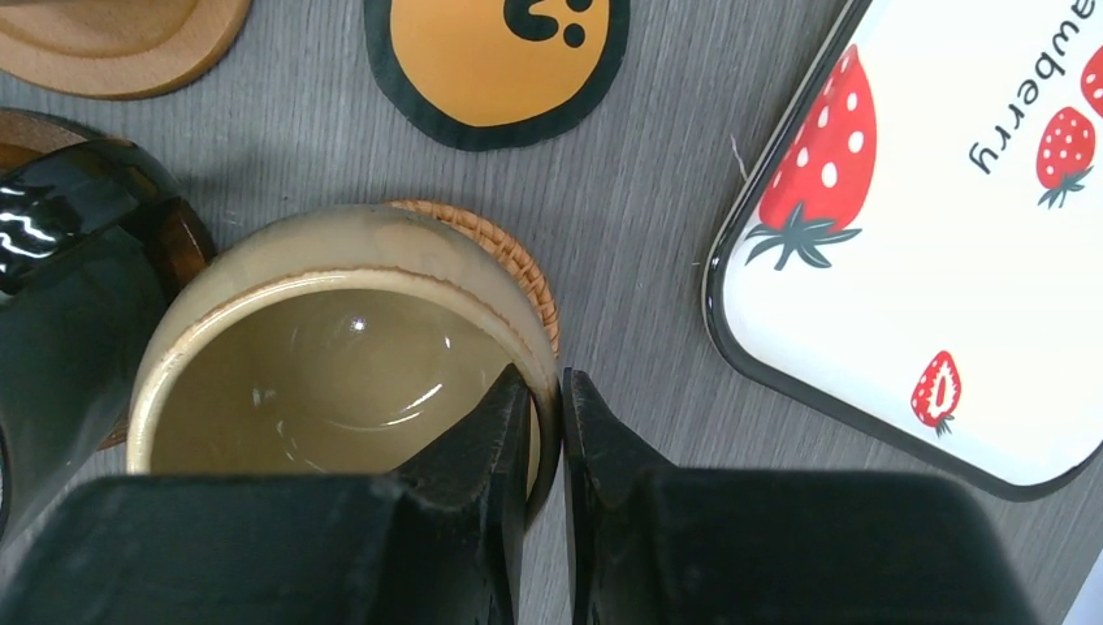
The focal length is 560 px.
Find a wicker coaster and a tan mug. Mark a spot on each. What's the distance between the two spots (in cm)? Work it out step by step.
Wicker coaster: pixel (500, 237), depth ≈ 20.1 cm
Tan mug: pixel (346, 331), depth ≈ 16.4 cm
Difference across the image ≈ 5.2 cm
Depth difference = 20.1 − 16.4 = 3.7 cm
Total distance = √(difference across the image² + depth difference²) = √(5.2² + 3.7²) = 6.4 cm
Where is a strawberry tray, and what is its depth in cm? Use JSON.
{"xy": [905, 272], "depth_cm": 25.1}
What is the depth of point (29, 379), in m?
0.108
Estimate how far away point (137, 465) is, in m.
0.105
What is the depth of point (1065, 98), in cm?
24.3
